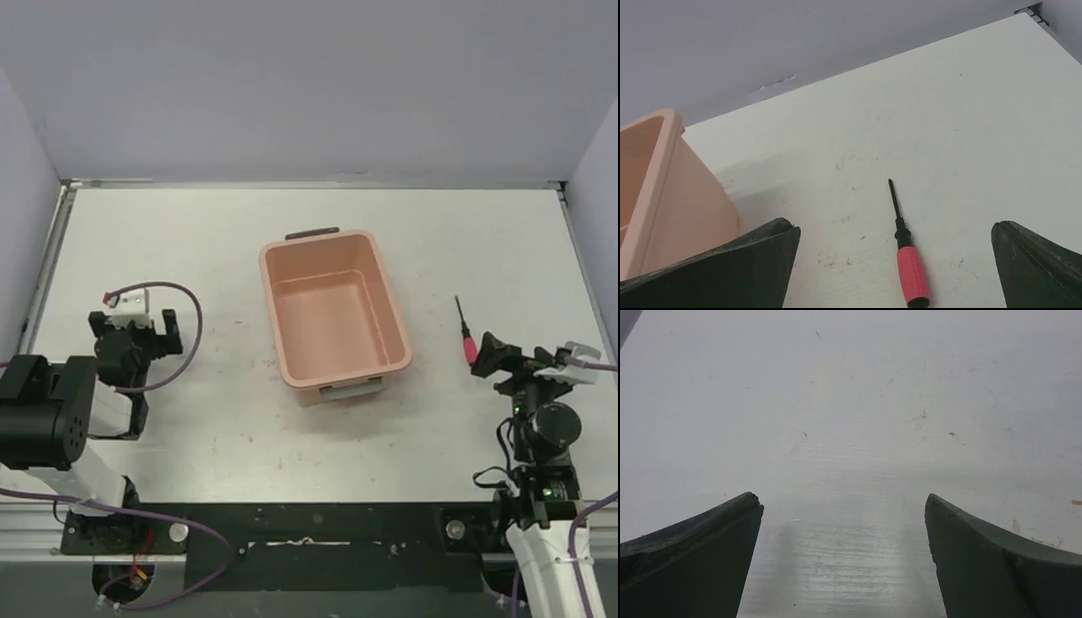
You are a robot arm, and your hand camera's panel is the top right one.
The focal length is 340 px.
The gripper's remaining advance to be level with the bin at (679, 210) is eight centimetres.
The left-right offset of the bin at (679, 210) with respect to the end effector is eighteen centimetres to the left.
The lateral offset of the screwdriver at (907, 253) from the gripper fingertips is one centimetre to the right.
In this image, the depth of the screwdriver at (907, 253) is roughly thirty centimetres.
